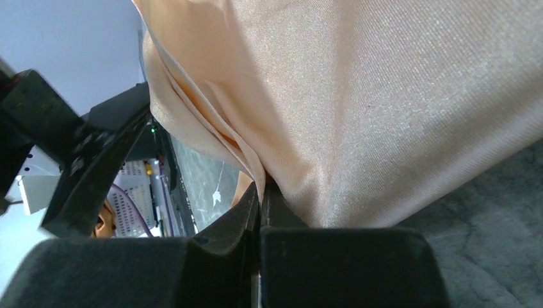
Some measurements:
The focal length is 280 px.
- estimated depth of point (196, 23): 15 cm
- nearest pick (point (68, 208), point (16, 25)): Point (68, 208)
- dist point (196, 23) to point (68, 208): 12 cm
- distance camera to point (469, 126): 6 cm
- camera depth of point (323, 260): 3 cm
- depth of point (278, 22): 13 cm
- point (102, 283) depth value: 3 cm
